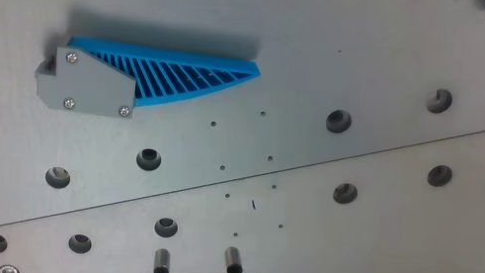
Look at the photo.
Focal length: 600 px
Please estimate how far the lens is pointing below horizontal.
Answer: 65 deg
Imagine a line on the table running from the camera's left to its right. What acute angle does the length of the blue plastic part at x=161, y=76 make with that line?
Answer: 10 deg
